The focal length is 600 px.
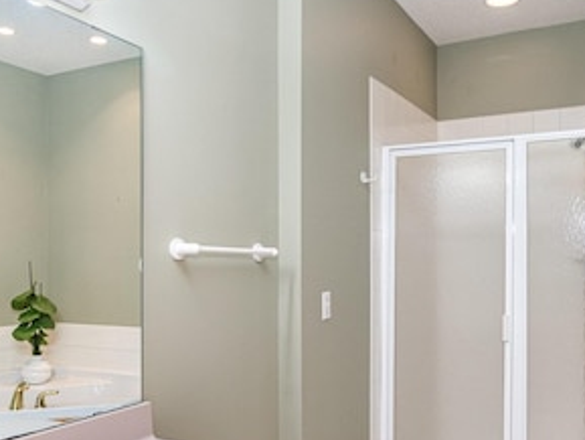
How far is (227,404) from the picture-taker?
79.0 inches

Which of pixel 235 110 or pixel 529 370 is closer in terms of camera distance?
pixel 235 110

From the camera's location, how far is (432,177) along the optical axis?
308cm

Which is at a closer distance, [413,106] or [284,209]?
[284,209]

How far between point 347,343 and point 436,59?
2168mm

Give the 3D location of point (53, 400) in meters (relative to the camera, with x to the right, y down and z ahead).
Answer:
(-0.59, 0.45, 1.45)

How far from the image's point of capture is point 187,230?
1895 millimetres

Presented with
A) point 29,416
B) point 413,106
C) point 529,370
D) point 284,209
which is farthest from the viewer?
point 413,106

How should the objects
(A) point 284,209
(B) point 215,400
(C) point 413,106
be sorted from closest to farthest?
(B) point 215,400 → (A) point 284,209 → (C) point 413,106

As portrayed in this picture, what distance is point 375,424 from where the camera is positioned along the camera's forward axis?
9.55 ft

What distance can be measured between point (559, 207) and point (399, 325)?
0.95 meters

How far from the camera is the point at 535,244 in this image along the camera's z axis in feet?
9.26

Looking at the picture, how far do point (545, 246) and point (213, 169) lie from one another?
1.67 m

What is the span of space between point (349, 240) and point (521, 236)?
830 millimetres

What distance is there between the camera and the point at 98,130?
5.30ft

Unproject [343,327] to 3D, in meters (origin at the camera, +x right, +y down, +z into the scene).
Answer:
(0.23, 0.49, 2.65)

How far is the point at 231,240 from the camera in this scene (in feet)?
6.84

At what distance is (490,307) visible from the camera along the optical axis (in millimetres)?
2950

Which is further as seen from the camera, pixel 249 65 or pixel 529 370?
pixel 529 370

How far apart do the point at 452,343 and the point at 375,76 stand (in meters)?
1.42

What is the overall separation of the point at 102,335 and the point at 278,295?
0.85 m

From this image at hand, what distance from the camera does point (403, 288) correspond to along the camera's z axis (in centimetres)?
311

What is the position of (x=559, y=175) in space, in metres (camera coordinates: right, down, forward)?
(1.22, -0.19, 2.77)
